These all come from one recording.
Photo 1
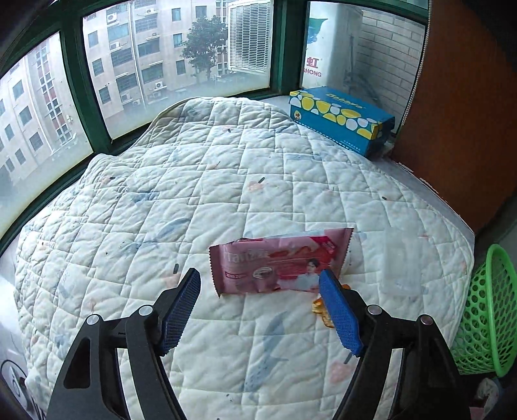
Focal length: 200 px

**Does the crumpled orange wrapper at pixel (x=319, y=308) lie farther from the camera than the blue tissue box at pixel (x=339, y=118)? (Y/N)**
N

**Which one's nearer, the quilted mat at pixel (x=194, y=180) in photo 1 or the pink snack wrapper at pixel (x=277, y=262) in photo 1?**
the pink snack wrapper

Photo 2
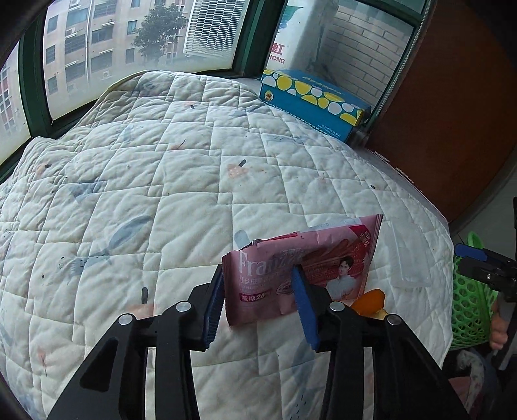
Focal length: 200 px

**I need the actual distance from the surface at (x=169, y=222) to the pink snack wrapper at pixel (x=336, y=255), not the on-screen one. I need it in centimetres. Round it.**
roughly 14 cm

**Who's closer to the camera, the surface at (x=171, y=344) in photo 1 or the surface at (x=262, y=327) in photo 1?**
the surface at (x=171, y=344) in photo 1

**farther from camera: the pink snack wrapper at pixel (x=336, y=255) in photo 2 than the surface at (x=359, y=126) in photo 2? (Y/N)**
N

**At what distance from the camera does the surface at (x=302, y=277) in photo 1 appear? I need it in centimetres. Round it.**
roughly 19 cm

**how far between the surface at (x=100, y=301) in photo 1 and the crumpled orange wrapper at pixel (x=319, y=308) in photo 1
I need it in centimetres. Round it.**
roughly 27 cm

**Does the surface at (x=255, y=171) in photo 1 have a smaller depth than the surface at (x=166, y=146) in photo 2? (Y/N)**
N

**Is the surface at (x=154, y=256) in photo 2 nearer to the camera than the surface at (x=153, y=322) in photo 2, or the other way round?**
the surface at (x=153, y=322) in photo 2

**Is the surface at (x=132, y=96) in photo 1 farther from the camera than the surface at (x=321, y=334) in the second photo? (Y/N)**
Y

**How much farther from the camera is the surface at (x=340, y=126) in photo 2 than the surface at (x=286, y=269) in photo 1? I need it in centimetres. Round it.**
14 cm

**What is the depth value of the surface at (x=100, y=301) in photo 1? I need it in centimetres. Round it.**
roughly 18 cm

